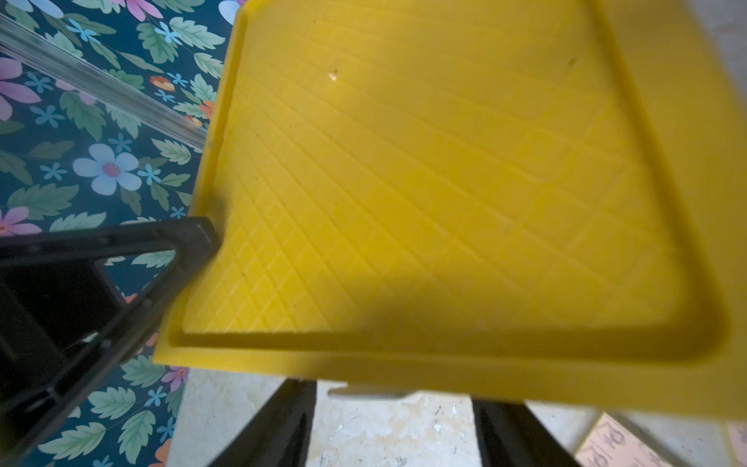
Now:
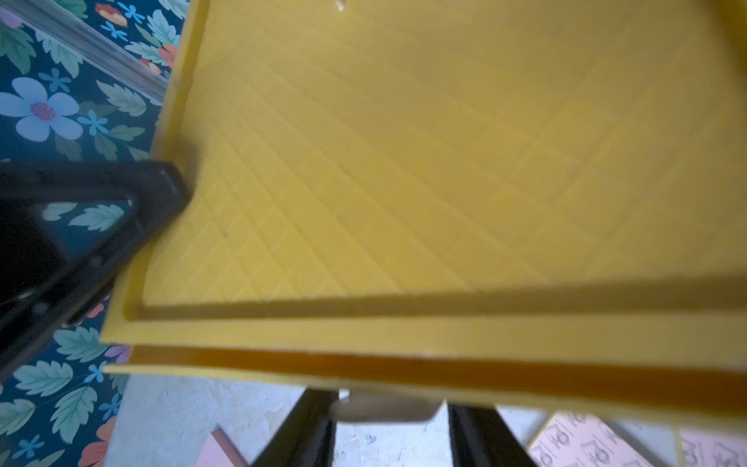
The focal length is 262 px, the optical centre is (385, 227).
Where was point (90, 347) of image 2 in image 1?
[149, 373]
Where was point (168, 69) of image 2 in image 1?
[207, 122]
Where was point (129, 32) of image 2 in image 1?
[176, 95]
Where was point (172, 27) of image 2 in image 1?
[210, 86]
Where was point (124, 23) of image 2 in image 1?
[172, 89]
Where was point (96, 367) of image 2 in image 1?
[154, 392]
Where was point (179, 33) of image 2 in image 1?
[215, 91]
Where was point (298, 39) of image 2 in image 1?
[303, 102]
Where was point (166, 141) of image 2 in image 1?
[202, 195]
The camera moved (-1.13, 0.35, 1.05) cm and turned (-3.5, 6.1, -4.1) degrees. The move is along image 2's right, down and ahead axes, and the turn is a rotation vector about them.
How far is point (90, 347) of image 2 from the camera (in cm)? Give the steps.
Match in image 1: (149, 373)
Lens distortion: small, but non-square pixels can throw off triangulation
Depth ≈ 46.2 cm
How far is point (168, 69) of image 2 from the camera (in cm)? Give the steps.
Match in image 1: (207, 122)
Lens distortion: small, but non-square pixels can throw off triangulation
Depth ≈ 49.4 cm
